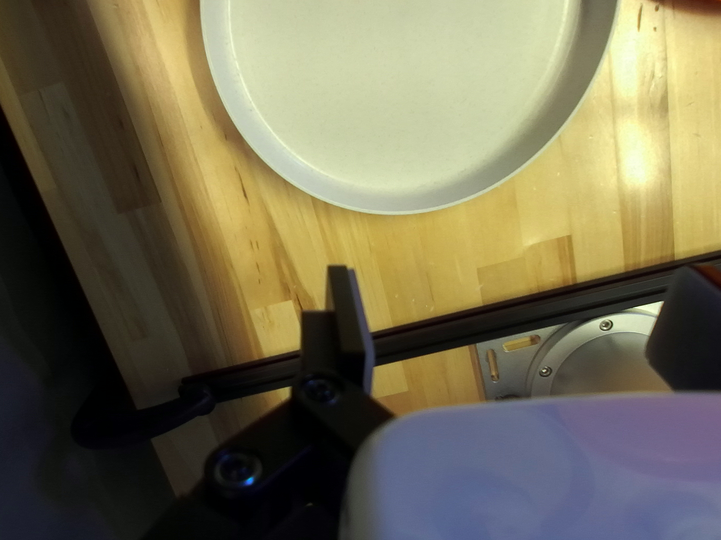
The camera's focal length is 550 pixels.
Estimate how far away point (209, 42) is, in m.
0.338
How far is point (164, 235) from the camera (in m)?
0.404
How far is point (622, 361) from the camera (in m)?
0.368
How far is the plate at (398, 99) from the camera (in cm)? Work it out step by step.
Real span ≈ 22.4 cm
Edges: (225, 107), (577, 107)
Span in pixels = 577 − 225 = 352 px
Depth = focal length × real span ÷ span in pixels = 550 × 22.4 ÷ 352 = 35.0 cm
